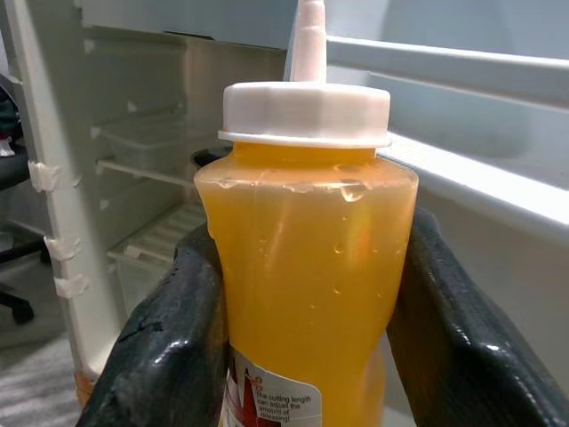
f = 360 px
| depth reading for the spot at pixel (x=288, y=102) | 6.3 cm |
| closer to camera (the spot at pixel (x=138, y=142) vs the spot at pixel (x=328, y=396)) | the spot at pixel (x=328, y=396) |
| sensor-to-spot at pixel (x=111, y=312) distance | 71.6 cm |
